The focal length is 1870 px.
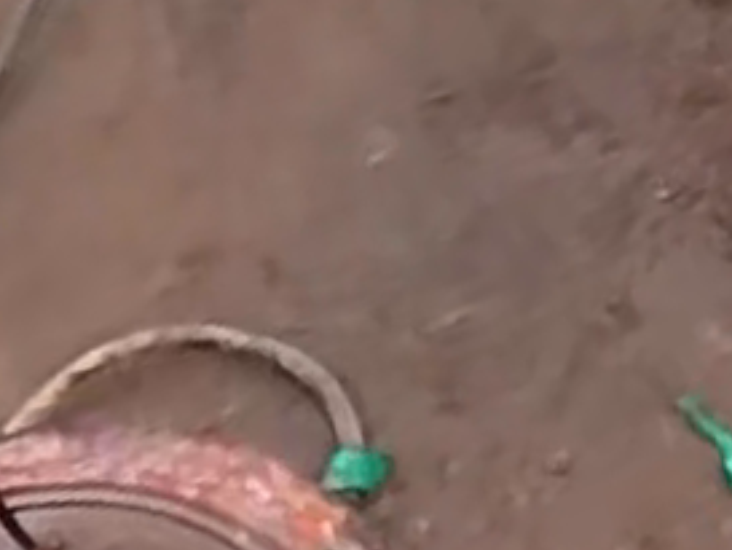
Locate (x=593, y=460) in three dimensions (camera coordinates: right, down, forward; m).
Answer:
(0.103, 0.083, 0.839)

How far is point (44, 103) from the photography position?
3.245 feet

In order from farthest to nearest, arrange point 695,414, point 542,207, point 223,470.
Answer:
1. point 542,207
2. point 695,414
3. point 223,470

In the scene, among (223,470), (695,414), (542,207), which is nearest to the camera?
(223,470)

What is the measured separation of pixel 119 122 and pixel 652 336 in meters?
0.30

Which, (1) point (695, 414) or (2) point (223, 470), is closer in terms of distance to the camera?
(2) point (223, 470)

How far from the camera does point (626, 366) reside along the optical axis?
0.86 metres

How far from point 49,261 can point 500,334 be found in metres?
0.22

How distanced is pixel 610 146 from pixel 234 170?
0.19 m

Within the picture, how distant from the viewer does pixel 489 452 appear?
2.809 feet

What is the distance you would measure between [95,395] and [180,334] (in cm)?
5.0

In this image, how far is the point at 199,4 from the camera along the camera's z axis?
3.308 ft

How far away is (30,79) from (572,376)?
1.098 ft

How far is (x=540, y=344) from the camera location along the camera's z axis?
878mm

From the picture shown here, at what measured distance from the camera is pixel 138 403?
895 millimetres

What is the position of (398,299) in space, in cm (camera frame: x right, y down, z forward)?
(1.6, 1.2, 90.5)

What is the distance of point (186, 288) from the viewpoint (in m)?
0.92

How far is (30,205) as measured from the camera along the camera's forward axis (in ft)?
3.13

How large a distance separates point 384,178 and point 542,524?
0.20m

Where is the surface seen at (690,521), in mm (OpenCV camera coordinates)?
(141, 108, 810)

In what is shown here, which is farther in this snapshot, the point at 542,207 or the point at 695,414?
the point at 542,207

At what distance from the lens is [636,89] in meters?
0.95

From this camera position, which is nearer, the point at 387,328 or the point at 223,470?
the point at 223,470
